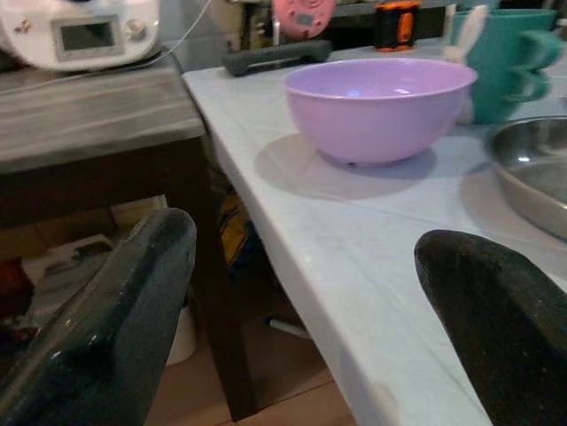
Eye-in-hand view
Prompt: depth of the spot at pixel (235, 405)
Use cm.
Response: 80.3 cm

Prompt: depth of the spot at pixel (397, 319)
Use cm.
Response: 15.9 cm

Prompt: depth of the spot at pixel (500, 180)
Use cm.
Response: 21.8 cm

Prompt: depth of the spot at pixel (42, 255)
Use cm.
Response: 91.0 cm

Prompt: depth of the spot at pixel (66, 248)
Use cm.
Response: 88.6 cm

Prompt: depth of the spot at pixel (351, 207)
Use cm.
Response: 24.1 cm

